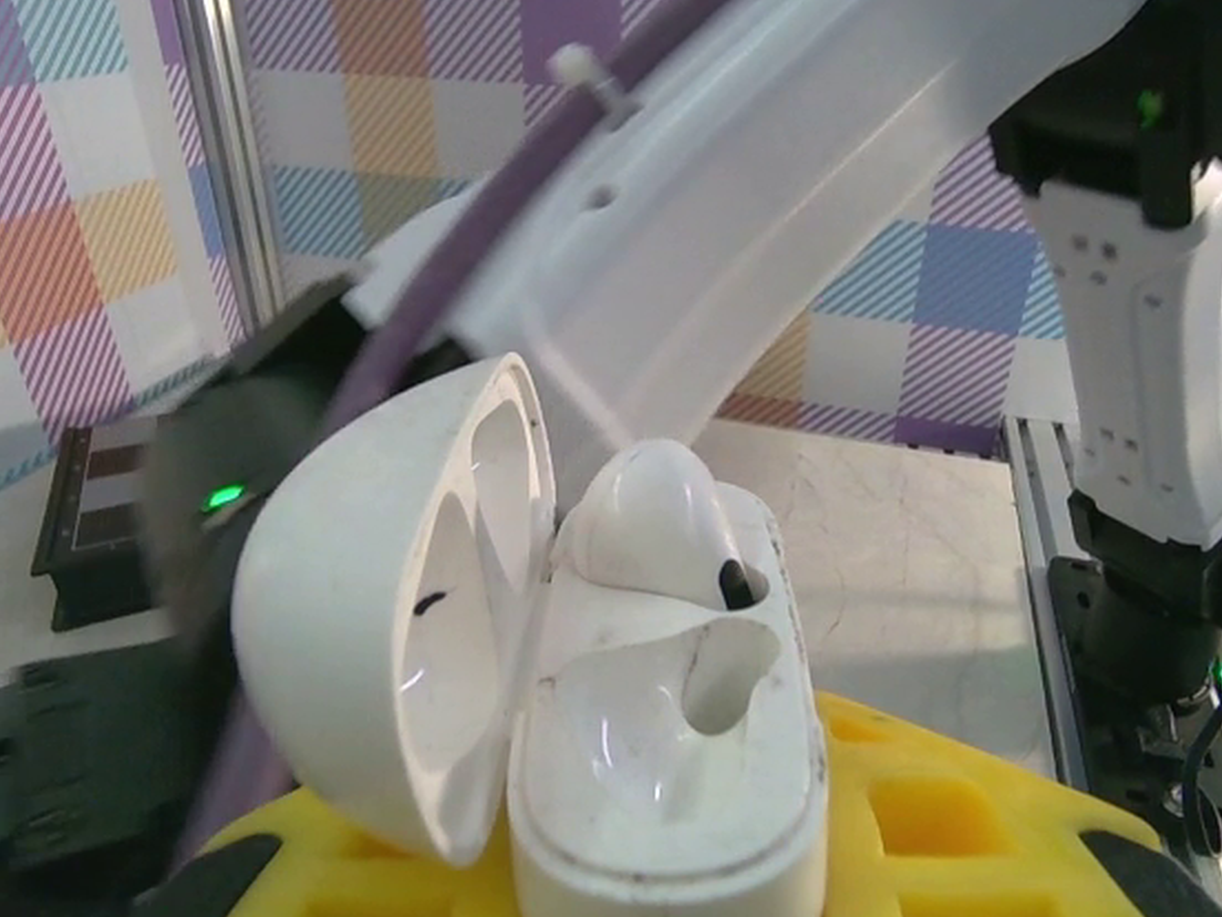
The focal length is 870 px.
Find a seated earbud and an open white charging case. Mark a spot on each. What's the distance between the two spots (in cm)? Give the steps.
Seated earbud: at (649, 510), depth: about 7.5 cm
Open white charging case: at (658, 765), depth: about 5.7 cm
Offset across the image: about 1.5 cm
Depth offset = 7.5 - 5.7 = 1.8 cm
Distance = sqrt(offset across the image^2 + depth offset^2) = sqrt(1.5^2 + 1.8^2) = 2.3 cm
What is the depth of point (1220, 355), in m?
0.314
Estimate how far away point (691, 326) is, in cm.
15.7
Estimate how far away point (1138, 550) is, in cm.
41.6
